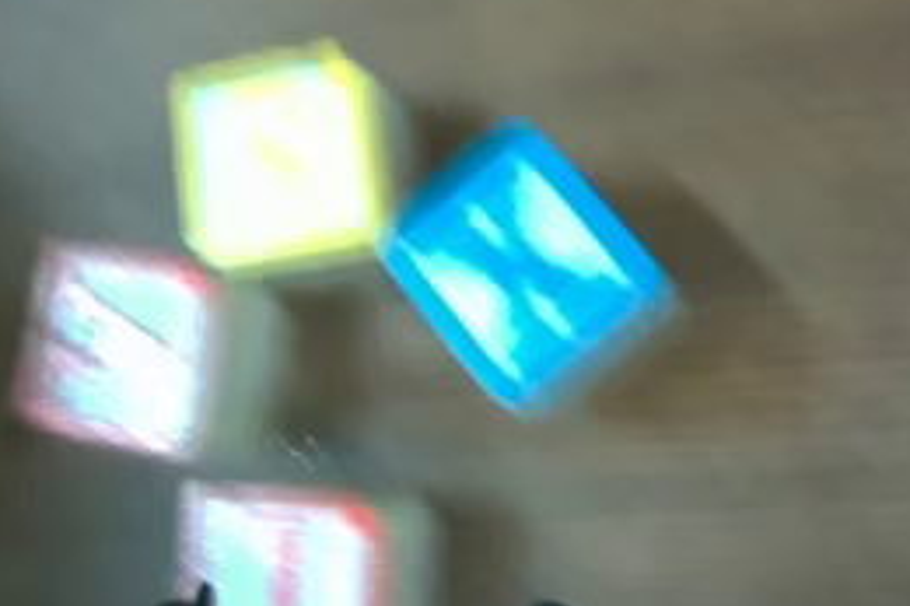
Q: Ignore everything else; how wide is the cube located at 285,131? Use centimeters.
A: 3.6 centimeters
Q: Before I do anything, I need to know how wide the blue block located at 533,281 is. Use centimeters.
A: 3.0 centimeters
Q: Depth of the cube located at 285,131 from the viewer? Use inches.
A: 6.9 inches
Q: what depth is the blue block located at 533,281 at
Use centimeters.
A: 16.0 centimeters
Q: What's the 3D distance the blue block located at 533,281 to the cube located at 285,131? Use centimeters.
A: 4.5 centimeters
